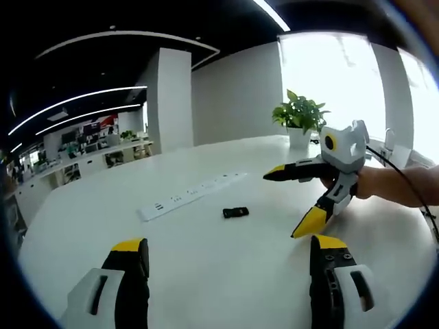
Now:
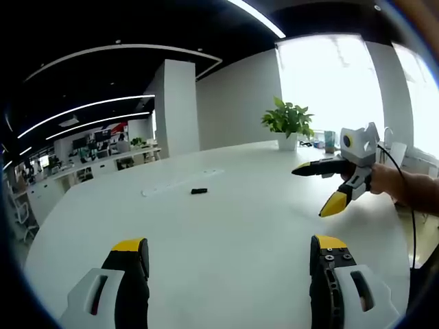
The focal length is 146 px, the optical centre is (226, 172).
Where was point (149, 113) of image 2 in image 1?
[140, 105]
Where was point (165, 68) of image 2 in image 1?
[160, 57]
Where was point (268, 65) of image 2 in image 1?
[269, 58]
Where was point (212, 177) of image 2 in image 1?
[239, 185]
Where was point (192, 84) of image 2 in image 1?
[187, 75]
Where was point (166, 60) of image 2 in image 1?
[161, 49]
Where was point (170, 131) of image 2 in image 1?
[163, 124]
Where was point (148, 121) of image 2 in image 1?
[139, 114]
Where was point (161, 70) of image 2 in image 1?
[155, 59]
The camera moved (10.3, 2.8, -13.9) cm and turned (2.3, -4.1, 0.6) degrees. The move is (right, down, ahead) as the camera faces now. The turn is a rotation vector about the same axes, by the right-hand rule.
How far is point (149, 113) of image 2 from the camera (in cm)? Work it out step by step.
Match in image 1: (140, 105)
Lens distortion: too large to triangulate
Depth ≈ 503.0 cm
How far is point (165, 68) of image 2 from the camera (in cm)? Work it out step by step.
Match in image 1: (160, 57)
Lens distortion: too large to triangulate
Depth ≈ 201.2 cm
